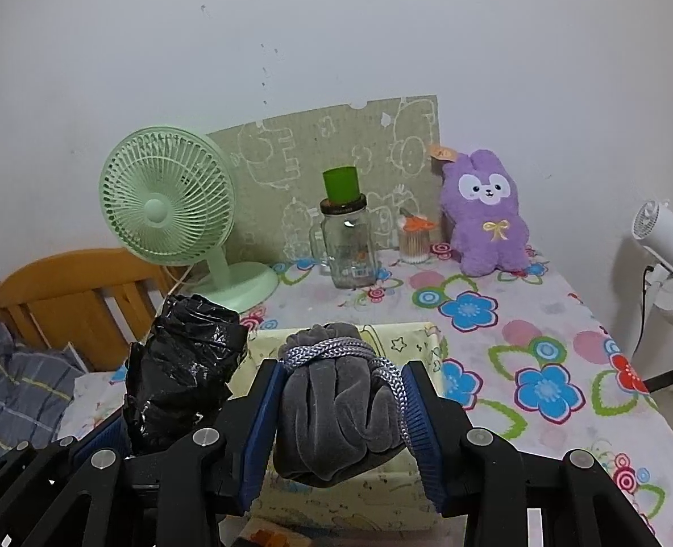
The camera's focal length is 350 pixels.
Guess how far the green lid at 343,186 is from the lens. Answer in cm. 50.3cm.
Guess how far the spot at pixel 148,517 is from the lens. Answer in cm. 6.2cm.
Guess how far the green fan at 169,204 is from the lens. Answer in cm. 42.5cm.
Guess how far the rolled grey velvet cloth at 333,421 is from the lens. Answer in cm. 10.0cm.
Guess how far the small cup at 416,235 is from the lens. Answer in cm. 57.6cm.
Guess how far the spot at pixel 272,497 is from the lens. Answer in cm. 20.1cm.
